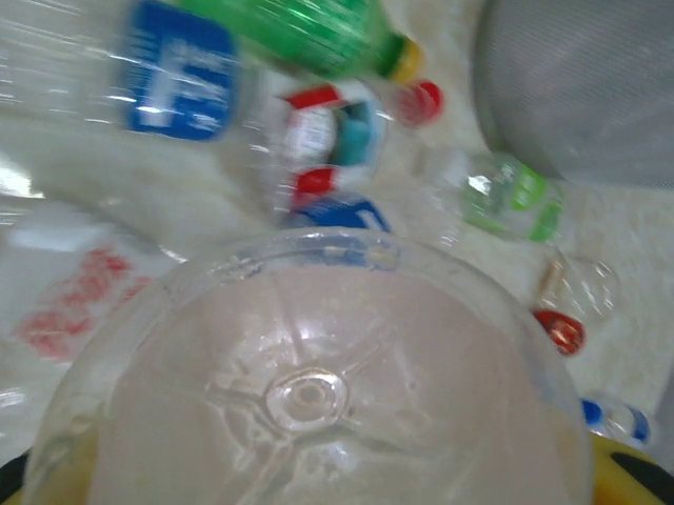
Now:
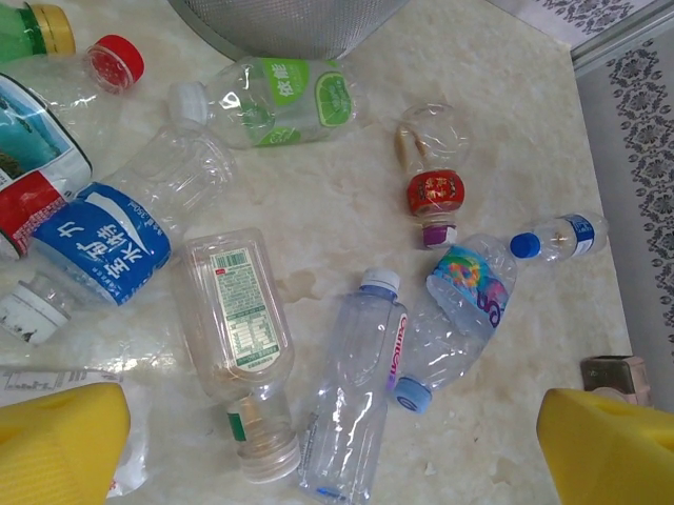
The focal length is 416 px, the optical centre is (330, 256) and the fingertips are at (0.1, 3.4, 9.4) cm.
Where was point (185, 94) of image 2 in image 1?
[457, 161]
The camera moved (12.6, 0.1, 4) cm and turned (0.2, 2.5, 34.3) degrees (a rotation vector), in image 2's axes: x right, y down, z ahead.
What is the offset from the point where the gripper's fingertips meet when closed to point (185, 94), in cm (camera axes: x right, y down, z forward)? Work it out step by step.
In image 1: (457, 161)
Lens distortion: small
Without the rotation = (457, 161) rotated by (-0.2, -2.5, -34.3) degrees = (364, 114)
Parallax in x = 364 − 185 = 179 px
Pixels from centre = 364 − 330 = 34 px
Depth = (focal length × move right − pixels from centre × move ahead) ÷ parallax = (416 × 12.6 − 34 × 4) ÷ 179 = (5241.6 − 136) ÷ 179 = 5105.6 ÷ 179 = 28.5 cm
Right of the camera = (x − centre x) × depth ÷ focal length = (185 − 330) × 28.5 ÷ 416 = -9.9 cm
Down from the camera = (y − centre y) × depth ÷ focal length = (94 − 256) × 28.5 ÷ 416 = -11.1 cm
From the fingertips = (right, down, depth) − fingertips = (-9.9, -11.1, 28.5) − (0.1, 3.4, 9.4) = (-10.0, -14.5, 19.1) cm
Between the fingers? no
